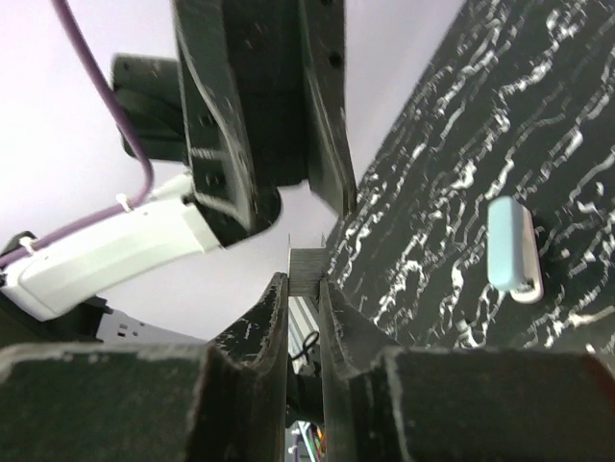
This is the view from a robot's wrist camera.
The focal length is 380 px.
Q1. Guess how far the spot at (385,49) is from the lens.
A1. 678 mm

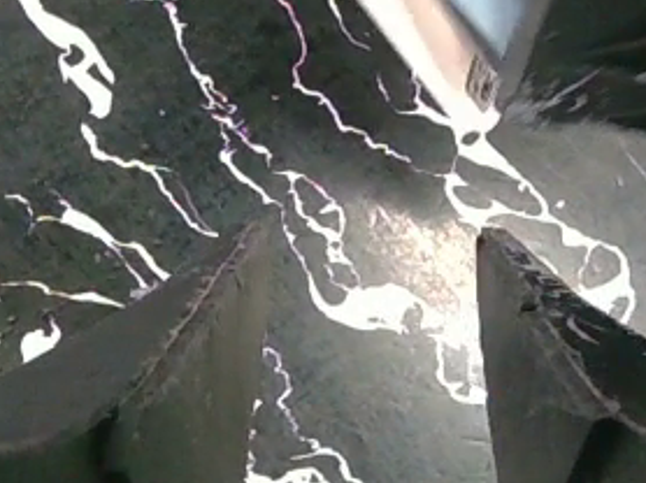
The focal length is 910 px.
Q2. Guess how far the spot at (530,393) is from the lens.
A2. 108 mm

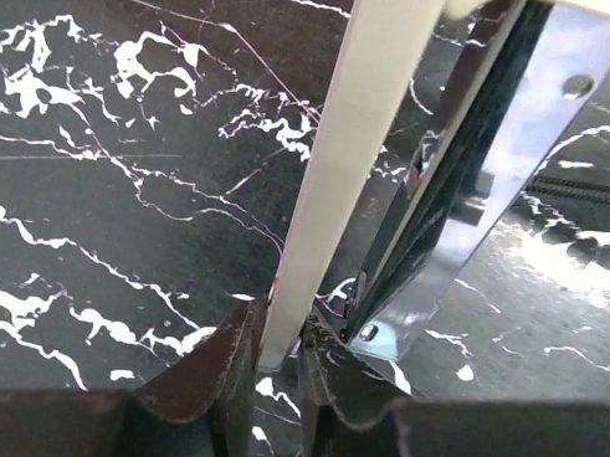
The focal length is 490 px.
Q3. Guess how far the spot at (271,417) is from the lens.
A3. 204 mm

